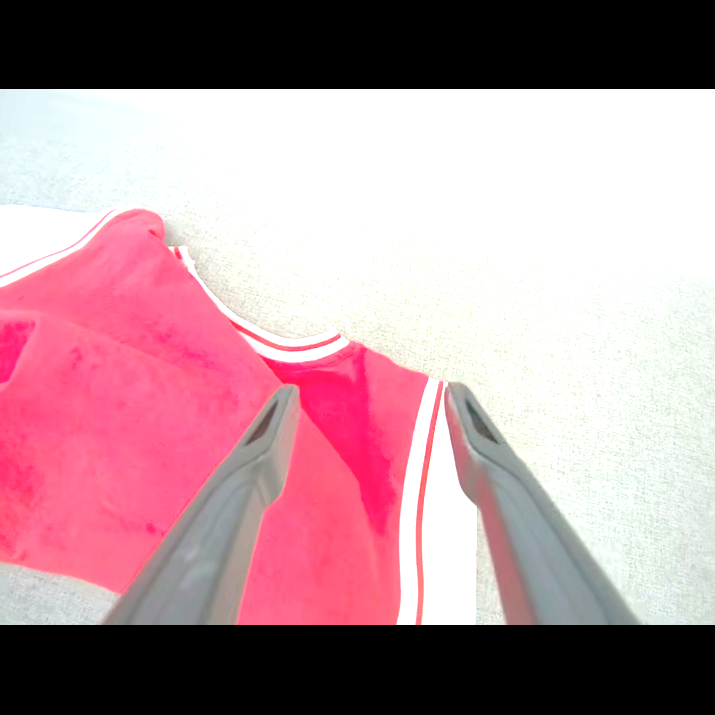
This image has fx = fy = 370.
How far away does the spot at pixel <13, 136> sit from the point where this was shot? roughly 33.3 cm
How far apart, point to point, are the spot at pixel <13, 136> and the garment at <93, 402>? roughly 30.7 cm
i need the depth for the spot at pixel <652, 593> roughly 19.2 cm
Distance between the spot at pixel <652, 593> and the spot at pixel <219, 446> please roughly 26.8 cm
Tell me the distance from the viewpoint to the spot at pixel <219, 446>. roughly 18.6 cm
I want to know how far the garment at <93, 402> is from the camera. roughly 19.0 cm
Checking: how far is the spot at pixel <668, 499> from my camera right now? roughly 21.3 cm
